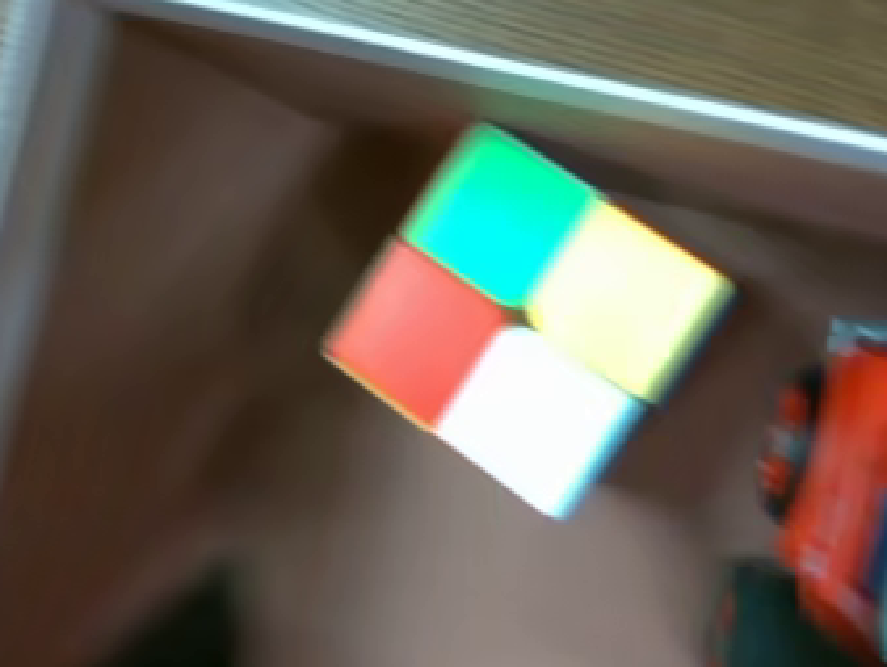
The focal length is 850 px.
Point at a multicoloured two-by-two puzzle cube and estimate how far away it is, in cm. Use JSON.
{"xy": [534, 311], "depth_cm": 14.5}
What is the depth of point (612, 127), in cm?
12.2
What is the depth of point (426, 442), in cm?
20.1
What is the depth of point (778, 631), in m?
0.07
